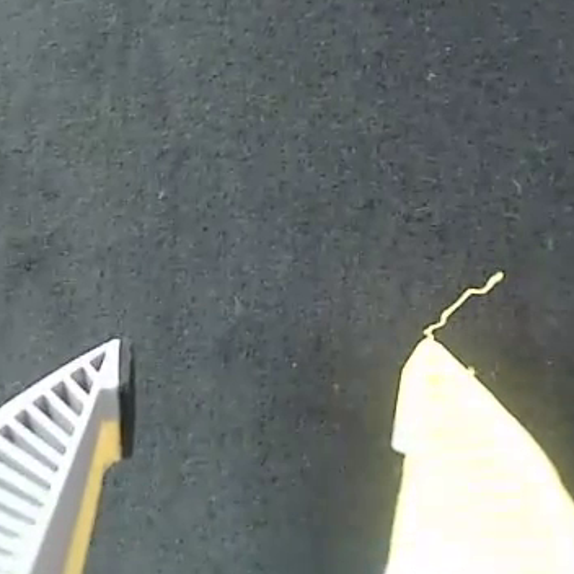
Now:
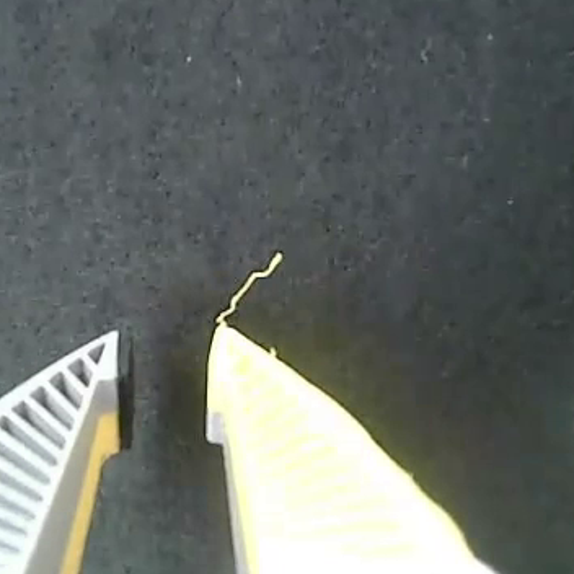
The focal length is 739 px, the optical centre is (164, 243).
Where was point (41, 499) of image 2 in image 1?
on the gripper
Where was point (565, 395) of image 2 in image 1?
out of view
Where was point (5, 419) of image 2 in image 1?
on the gripper
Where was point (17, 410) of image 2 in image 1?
on the gripper
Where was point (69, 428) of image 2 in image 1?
on the gripper
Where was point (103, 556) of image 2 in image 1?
out of view
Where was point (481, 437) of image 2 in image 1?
out of view
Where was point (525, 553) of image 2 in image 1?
out of view
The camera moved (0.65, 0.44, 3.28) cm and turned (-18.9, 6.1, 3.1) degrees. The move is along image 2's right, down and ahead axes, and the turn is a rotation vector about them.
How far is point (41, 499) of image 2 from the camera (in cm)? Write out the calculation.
Same point in image 1: it moves with the camera, so can't triangulate
Depth by eye ≈ 9.1 cm
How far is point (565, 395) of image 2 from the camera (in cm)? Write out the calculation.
Same point in image 1: out of view, so can't triangulate
Depth by eye ≈ 12.4 cm
